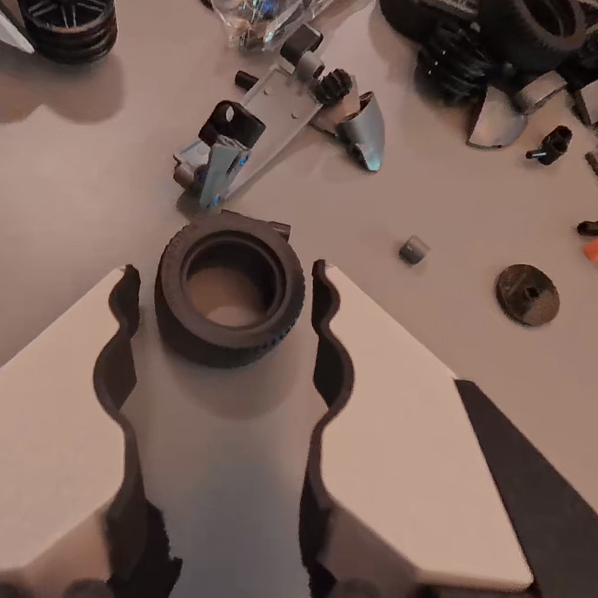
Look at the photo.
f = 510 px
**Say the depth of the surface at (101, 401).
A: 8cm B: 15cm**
A

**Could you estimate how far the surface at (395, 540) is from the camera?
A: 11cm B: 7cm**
B

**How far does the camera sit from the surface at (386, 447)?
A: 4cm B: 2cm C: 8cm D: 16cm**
C

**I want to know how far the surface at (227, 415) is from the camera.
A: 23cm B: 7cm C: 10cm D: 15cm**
D

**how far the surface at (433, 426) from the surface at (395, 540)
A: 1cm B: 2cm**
B

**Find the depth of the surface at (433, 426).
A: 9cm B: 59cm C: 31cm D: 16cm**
A

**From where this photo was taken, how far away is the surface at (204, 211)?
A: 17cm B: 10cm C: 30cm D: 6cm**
A

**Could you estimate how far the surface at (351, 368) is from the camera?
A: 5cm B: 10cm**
B

